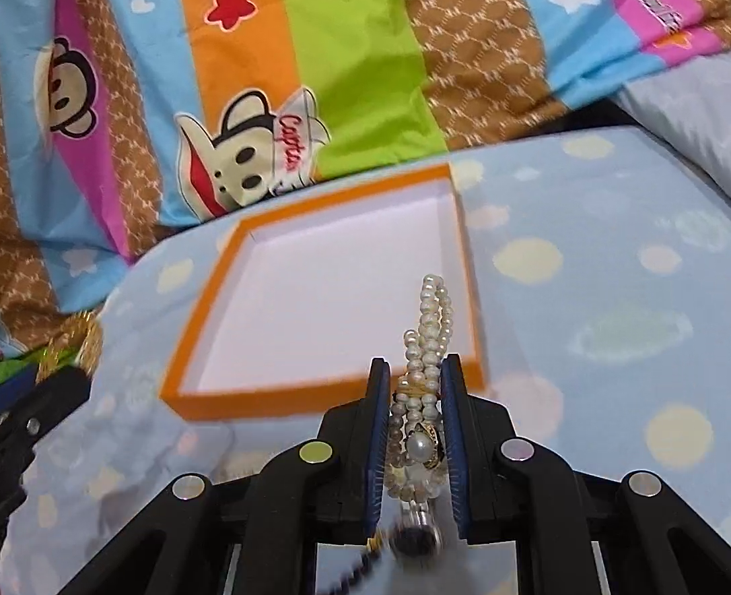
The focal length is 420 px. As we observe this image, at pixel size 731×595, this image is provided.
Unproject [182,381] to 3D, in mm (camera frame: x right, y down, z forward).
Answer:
(-131, 61, 274)

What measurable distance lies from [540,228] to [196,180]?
16.80 inches

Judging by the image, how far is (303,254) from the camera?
0.365m

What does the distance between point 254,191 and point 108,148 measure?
31.0cm

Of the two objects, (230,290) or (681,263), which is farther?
(230,290)

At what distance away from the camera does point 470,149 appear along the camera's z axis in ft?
1.396

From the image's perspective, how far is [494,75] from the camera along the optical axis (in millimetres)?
386

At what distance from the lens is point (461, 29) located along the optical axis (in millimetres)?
405

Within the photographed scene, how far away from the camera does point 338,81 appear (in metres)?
0.439

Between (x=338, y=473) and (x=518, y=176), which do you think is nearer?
(x=338, y=473)

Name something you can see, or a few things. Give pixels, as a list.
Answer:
- pearl bracelet [435,308]

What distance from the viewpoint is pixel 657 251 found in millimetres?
225

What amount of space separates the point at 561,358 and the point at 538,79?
32.2 cm

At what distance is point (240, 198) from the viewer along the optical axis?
1.662 ft

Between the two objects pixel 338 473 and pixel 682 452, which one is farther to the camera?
pixel 682 452

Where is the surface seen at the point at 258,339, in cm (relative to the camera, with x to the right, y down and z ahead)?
(-8.1, 3.2, 30.8)

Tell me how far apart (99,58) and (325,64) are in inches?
16.99

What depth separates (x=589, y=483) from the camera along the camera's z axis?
65 millimetres
